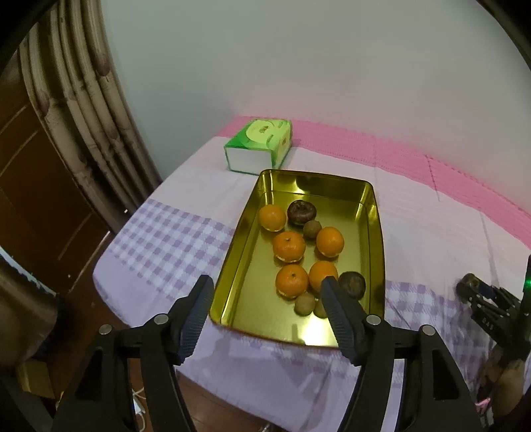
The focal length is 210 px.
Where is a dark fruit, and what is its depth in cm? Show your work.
Pixel: (301, 212)
Edge pixels: (287, 208), (314, 217)
Apparent size = √((314 - 287)² + (217 - 208)²) = 28 px
Actual size ≈ 4.2 cm
Depth = focal length × actual size / apparent size = 210 × 4.2 / 28 = 31.5 cm
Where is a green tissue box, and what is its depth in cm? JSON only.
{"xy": [261, 147], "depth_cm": 33.6}
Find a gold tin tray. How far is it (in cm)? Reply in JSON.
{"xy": [248, 305], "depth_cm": 23.6}
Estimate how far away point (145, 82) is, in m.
0.579
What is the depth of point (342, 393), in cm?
15.6
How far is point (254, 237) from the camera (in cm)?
29.4
